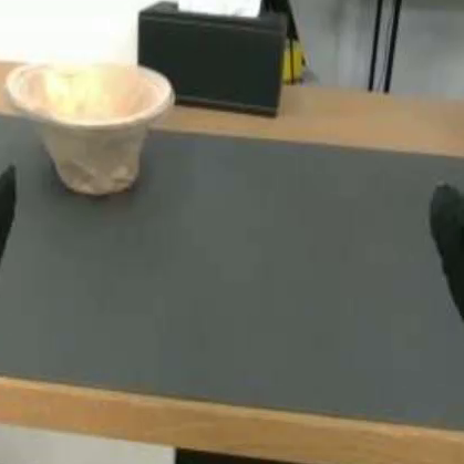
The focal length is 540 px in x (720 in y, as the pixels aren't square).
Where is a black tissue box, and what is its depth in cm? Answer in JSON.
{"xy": [223, 63], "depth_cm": 72.5}
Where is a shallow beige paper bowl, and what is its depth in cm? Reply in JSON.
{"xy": [104, 143], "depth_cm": 44.4}
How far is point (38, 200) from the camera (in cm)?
48.3
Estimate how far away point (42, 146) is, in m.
0.59
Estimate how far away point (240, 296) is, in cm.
38.5
